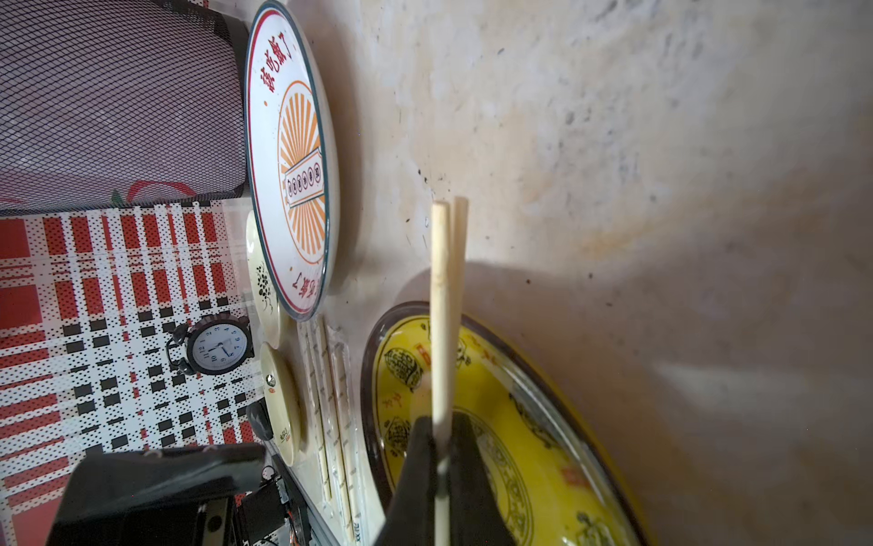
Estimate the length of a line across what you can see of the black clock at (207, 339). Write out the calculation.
Real size ≈ 10.9 cm
Opposite edges: (203, 316), (214, 374)
Size in pixels = √((214 - 203)² + (374 - 316)²) = 59 px
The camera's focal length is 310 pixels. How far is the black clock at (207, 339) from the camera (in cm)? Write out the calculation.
Distance from the camera = focal length × real size / size in pixels = 310 × 10.9 / 59 = 57.3 cm
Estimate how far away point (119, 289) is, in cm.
64.1
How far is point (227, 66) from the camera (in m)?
0.307
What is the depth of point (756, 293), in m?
0.062
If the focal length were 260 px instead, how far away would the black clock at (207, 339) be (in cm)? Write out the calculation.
Distance from the camera = focal length × real size / size in pixels = 260 × 10.9 / 59 = 48.0 cm
